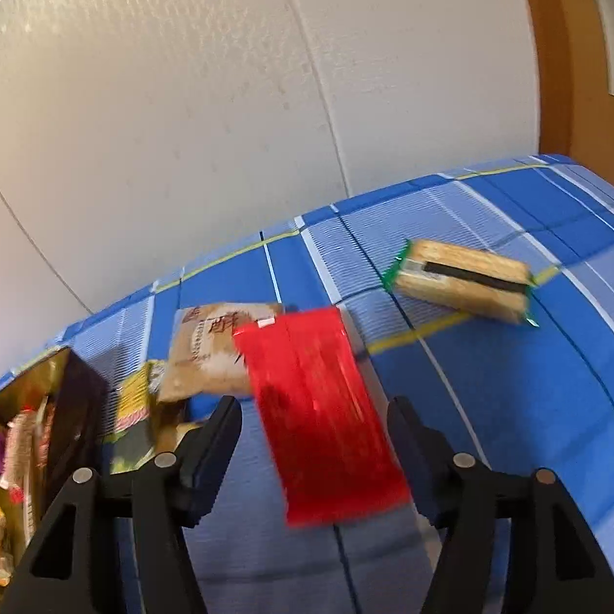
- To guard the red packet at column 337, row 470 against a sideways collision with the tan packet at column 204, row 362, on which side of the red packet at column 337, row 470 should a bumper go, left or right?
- Left
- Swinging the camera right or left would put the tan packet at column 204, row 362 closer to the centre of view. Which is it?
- Left
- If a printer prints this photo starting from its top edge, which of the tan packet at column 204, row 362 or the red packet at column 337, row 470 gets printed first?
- The tan packet
